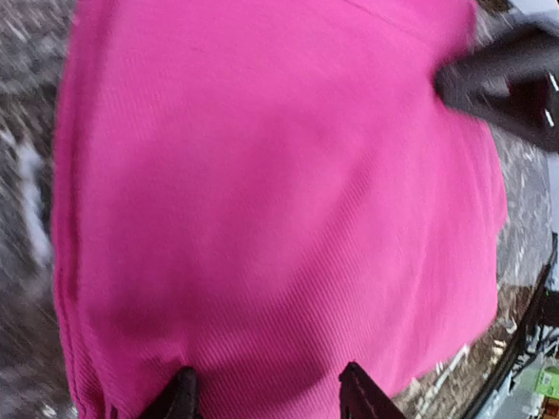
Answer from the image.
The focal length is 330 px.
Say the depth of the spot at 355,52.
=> 5.5 inches.
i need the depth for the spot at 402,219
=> 5.9 inches.
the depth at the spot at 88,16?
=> 3.3 inches.
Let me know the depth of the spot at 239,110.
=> 4.3 inches.
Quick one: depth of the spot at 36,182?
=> 3.3 inches.
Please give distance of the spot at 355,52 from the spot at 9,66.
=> 5.7 inches.
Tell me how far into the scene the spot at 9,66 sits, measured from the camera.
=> 2.9 inches.
